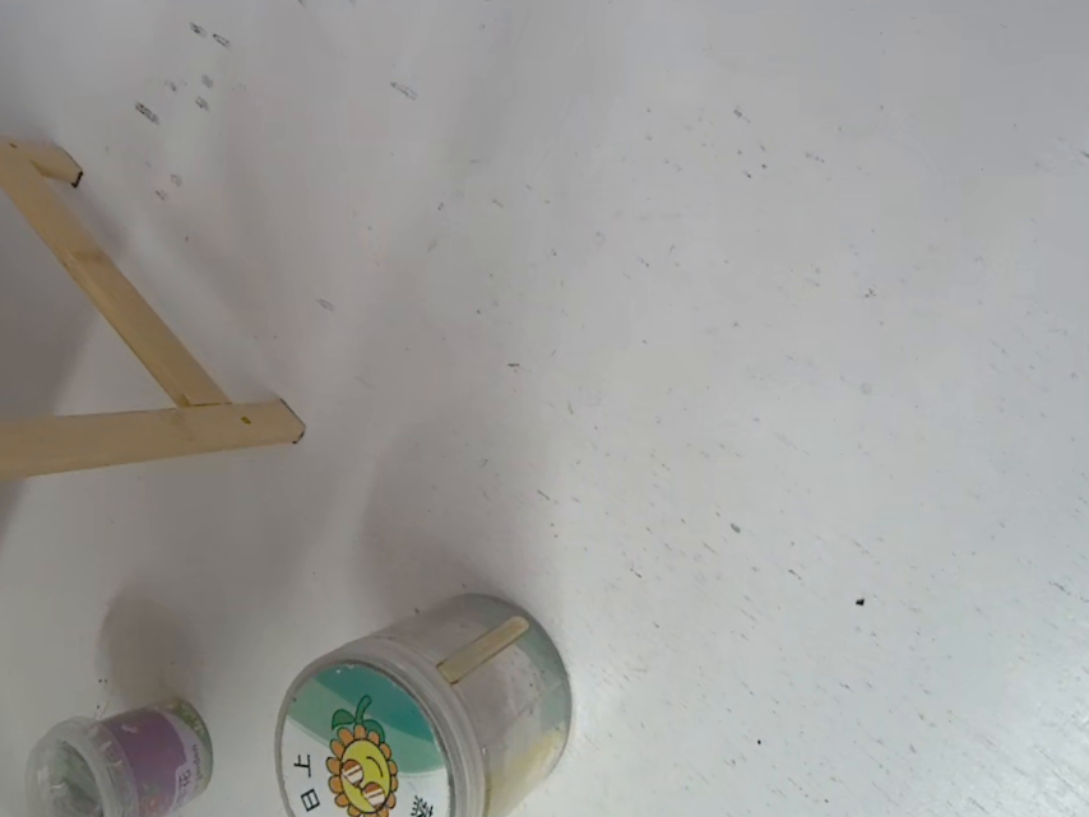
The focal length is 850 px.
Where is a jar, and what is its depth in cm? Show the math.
Location: (406, 761)
Edges: (288, 814), (567, 675)
Apparent size = sqrt((567 - 288)**2 + (814 - 675)**2) = 312 px
True size ~ 11.2 cm
Distance = focal length * true size / apparent size = 850 * 11.2 / 312 = 30.5 cm
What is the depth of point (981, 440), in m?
0.269
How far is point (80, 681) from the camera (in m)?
0.477
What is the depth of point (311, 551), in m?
0.396
